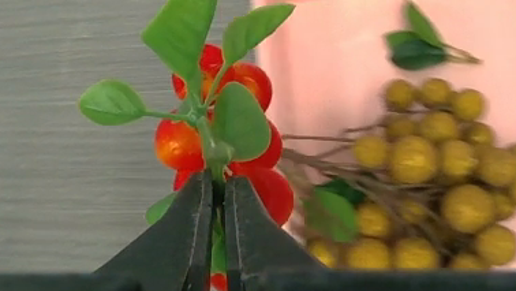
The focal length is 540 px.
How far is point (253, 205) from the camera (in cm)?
11.6
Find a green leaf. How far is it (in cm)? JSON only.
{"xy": [111, 101], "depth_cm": 14.6}
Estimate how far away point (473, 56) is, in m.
0.39
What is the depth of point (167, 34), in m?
0.14
